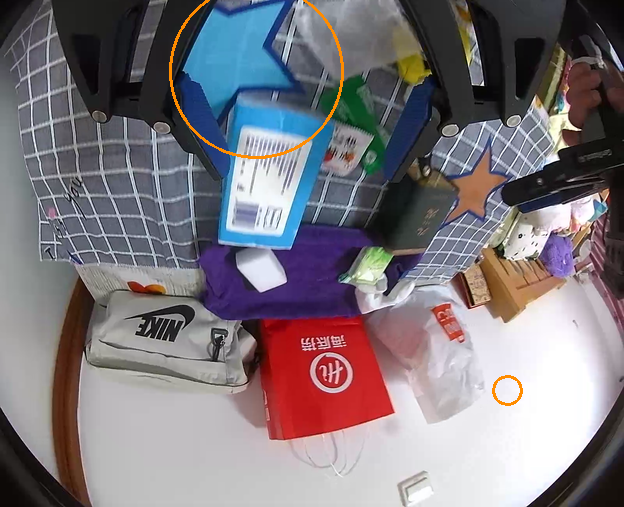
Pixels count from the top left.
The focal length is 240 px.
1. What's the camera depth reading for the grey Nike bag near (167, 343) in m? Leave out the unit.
0.345
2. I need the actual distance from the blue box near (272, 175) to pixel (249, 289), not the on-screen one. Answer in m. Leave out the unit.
0.264
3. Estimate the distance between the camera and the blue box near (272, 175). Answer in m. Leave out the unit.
0.217
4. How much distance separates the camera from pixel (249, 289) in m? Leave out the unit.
0.424
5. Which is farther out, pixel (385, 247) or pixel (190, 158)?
pixel (385, 247)
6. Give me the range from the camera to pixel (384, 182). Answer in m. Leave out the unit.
0.316
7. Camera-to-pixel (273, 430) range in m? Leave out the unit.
0.346
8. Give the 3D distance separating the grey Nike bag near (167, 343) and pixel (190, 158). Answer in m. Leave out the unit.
0.314
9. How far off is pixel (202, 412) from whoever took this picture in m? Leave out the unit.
0.382
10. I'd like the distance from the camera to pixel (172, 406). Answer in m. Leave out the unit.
0.366
